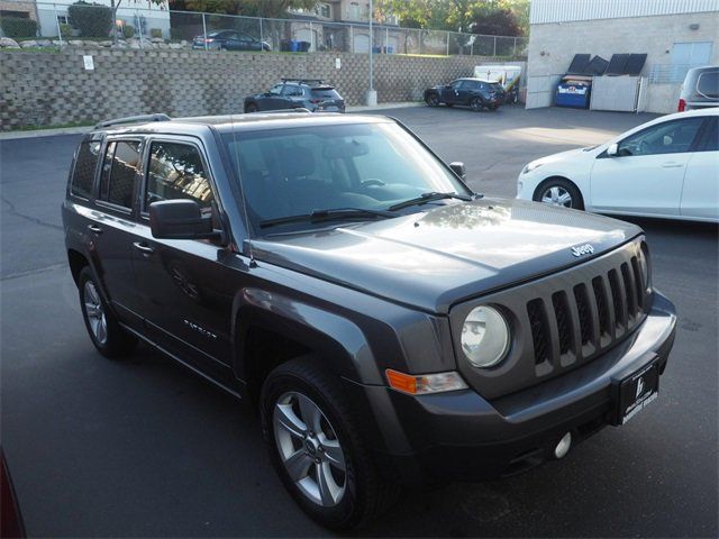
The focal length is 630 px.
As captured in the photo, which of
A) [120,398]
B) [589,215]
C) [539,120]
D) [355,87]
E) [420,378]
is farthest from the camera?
[355,87]

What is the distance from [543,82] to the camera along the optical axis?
35.6 m

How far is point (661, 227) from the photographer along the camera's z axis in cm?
845

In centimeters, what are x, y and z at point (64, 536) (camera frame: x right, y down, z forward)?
(-141, 128, 300)

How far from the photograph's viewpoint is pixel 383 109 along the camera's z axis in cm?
3375

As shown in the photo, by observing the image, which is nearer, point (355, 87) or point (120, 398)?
point (120, 398)

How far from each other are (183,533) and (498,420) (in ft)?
5.38

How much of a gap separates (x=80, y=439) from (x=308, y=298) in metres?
2.10

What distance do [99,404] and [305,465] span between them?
199 centimetres

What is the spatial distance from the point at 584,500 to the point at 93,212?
378 centimetres

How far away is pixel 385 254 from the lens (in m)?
2.82

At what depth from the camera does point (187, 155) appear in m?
3.66

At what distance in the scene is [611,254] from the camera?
118 inches

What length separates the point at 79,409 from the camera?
4.25 meters

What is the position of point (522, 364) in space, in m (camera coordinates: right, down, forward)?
(0.65, 0.38, 2.50)

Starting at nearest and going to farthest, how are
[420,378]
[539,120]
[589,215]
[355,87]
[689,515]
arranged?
[420,378], [689,515], [589,215], [539,120], [355,87]

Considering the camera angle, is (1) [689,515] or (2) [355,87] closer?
(1) [689,515]

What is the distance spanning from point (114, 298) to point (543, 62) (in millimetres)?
37865

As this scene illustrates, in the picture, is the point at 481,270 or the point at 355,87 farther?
the point at 355,87

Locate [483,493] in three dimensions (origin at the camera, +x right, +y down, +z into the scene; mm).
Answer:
(625, 1128, 3158)

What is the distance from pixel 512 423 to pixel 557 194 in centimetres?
706

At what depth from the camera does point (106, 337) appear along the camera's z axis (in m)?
4.97

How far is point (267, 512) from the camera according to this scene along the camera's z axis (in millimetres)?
3098
